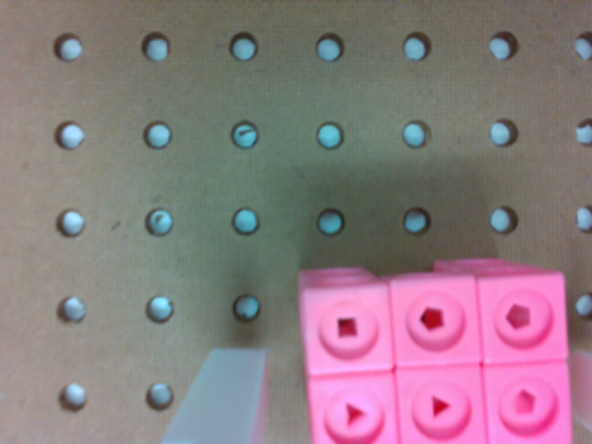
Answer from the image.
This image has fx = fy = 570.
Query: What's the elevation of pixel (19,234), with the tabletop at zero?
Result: about 0.0 centimetres
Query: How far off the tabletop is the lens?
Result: about 16.5 centimetres
